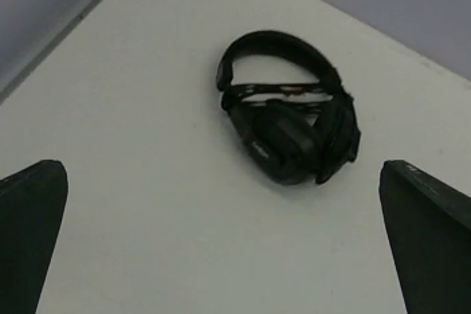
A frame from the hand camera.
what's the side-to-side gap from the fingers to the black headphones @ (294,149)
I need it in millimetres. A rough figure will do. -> right: 58
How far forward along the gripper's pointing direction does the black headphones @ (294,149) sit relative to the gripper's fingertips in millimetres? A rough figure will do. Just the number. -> 220
